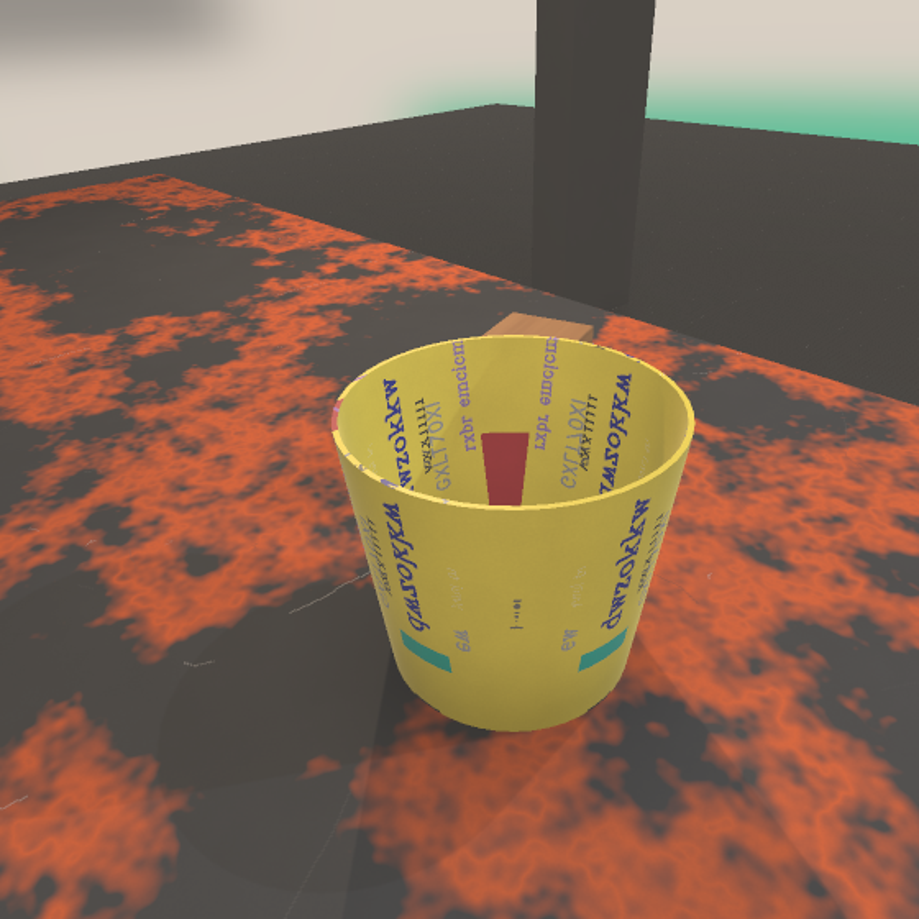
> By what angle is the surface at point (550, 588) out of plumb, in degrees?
6 deg
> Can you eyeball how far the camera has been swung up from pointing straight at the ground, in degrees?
58 deg
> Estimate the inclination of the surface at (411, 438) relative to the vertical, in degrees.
6 deg
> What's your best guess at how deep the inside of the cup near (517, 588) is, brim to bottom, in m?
0.086 meters
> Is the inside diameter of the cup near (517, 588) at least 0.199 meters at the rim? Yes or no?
No
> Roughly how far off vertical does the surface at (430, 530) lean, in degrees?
6 deg
